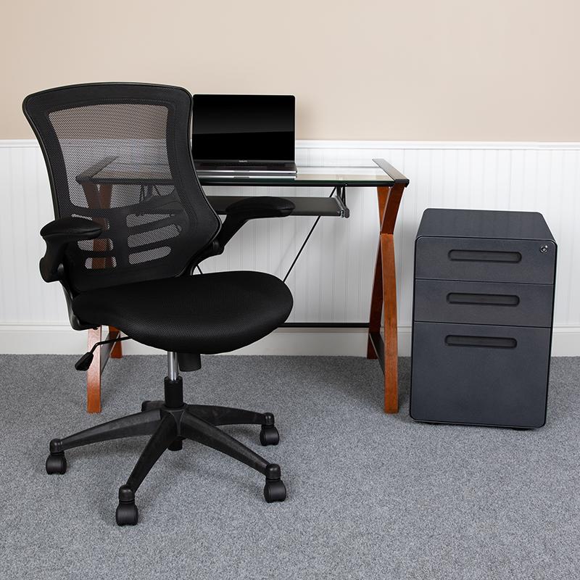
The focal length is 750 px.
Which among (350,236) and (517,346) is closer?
(517,346)

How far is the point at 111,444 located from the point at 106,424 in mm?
197

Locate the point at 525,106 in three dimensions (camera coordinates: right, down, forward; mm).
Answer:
(883, -685, 2818)

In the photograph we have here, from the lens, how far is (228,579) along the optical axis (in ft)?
5.15

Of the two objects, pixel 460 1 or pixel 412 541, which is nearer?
pixel 412 541

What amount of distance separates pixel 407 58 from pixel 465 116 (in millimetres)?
308

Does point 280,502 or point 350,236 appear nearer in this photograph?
point 280,502

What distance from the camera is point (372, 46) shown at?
2764 millimetres

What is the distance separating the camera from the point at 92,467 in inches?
79.6

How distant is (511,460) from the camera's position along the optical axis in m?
2.10

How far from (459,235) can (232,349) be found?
848 mm

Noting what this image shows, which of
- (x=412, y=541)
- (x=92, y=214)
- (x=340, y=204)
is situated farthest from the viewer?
(x=340, y=204)

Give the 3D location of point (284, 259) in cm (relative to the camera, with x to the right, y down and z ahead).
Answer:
(-2, -12, 293)

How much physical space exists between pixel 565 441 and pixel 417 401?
0.45 meters

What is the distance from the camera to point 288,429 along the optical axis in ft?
7.50

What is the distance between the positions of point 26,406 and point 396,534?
1.32 metres

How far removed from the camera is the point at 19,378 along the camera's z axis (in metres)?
2.71

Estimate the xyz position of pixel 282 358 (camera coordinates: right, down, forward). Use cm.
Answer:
(-3, 27, 295)

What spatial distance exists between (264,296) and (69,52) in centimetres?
145

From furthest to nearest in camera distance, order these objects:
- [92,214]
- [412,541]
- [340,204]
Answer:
1. [340,204]
2. [92,214]
3. [412,541]

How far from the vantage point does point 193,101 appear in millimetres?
2604

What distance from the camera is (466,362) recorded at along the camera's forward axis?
2254mm

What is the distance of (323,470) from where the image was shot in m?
2.03
